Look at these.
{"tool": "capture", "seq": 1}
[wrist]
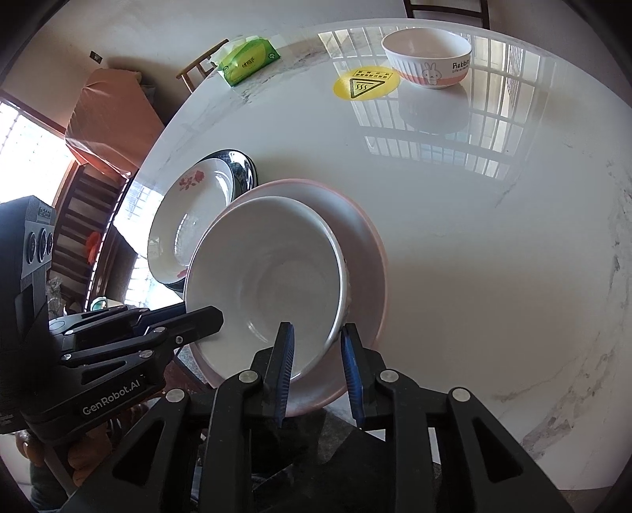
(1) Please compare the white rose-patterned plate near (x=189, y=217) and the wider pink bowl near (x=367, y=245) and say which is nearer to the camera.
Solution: The wider pink bowl.
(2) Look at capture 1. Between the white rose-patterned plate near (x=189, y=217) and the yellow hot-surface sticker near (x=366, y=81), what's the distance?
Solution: 0.311 m.
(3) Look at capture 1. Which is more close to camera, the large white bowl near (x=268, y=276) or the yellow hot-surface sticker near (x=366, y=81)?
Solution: The large white bowl.
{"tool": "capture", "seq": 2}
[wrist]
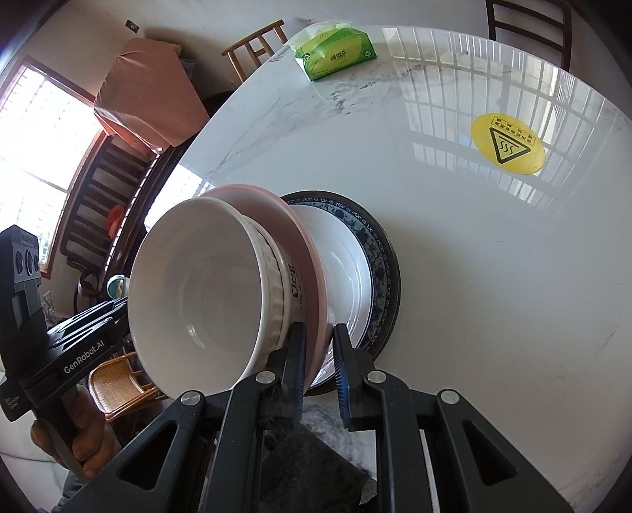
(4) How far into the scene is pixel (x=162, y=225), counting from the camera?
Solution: 0.136 m.
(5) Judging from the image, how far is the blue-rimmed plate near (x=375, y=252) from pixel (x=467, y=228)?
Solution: 0.095 m.
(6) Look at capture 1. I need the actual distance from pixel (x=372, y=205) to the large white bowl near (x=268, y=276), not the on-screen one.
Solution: 0.113 m.
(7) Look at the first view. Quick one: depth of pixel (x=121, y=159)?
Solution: 1.460 m.
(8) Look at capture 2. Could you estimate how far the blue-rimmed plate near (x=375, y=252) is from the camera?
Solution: 0.183 m.
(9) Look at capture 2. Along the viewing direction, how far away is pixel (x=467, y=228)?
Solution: 0.187 m.
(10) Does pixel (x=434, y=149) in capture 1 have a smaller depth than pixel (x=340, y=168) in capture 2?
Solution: Yep.
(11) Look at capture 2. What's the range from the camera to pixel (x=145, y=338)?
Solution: 0.131 m.
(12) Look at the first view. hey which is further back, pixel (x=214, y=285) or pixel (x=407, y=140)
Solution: Pixel (x=407, y=140).
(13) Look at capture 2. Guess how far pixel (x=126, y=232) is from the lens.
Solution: 1.701 m.
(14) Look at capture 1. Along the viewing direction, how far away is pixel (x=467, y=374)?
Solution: 0.144 m.
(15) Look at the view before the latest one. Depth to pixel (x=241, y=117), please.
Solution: 0.348 m.
